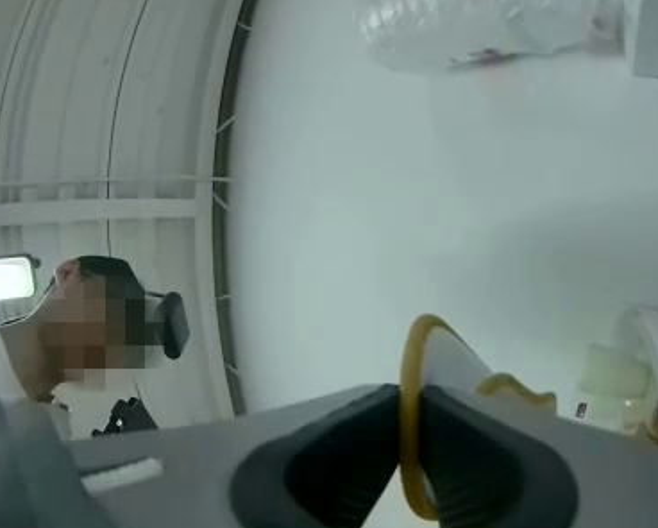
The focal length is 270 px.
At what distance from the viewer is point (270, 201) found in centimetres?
116.7

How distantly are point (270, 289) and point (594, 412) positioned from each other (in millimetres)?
1194

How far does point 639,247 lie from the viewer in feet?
0.79

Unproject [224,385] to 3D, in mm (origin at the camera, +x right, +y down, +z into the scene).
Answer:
(-738, 813, 1822)

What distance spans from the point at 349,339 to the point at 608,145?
81.7 cm

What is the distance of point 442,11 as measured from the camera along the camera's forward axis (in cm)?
28.8

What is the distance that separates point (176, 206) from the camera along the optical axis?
1483 millimetres

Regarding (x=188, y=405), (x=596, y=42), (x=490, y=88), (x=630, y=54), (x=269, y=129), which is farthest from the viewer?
(x=188, y=405)

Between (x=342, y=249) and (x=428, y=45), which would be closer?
(x=428, y=45)

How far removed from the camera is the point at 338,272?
84.6 centimetres

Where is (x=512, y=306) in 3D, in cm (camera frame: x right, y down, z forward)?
(34.2, 8.8, 43.4)

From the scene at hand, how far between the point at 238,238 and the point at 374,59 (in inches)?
48.42

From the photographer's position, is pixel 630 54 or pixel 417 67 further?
pixel 417 67

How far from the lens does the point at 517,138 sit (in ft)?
1.26

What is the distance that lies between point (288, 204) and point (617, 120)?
1.01 m

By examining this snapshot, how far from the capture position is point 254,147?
1.28 meters

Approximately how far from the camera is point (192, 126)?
1.47 metres
